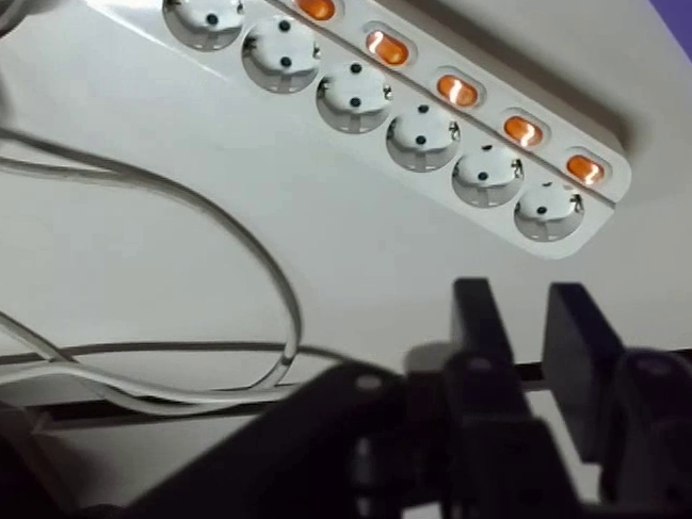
What's the z-distance of the power strip at x=344, y=50 from the camera? Roughly is fine. Answer in a sentence.
Relative to the camera, the power strip at x=344, y=50 sits at a depth of 38 centimetres.
Farther one, the point at x=659, y=456 or the point at x=195, y=143? Answer in a sentence.
Comparing the point at x=659, y=456 with the point at x=195, y=143, the object at greater depth is the point at x=195, y=143.
Check whether the distance from the camera to the point at x=92, y=367 is below 26 centimetres. (Y/N)
N.
At what distance from the camera does the point at x=143, y=101 appear? Roughly is fine. Answer in a sentence.
Along the camera's viewing axis, the point at x=143, y=101 is 45 centimetres out.
Distance, the power strip at x=344, y=50 to the point at x=92, y=367? Roughly is fine. Answer in a sentence.
From the power strip at x=344, y=50 to the point at x=92, y=367 it is 32 centimetres.
how far apart the point at x=659, y=456 and the point at x=143, y=101
Roughly is fine. Answer in a sentence.
The straight-line distance between the point at x=659, y=456 and the point at x=143, y=101 is 40 centimetres.
Estimate the distance that separates the point at x=660, y=375 and the point at x=115, y=64. Roughly is fine. Answer in a sentence.
The point at x=660, y=375 and the point at x=115, y=64 sit about 38 centimetres from each other.
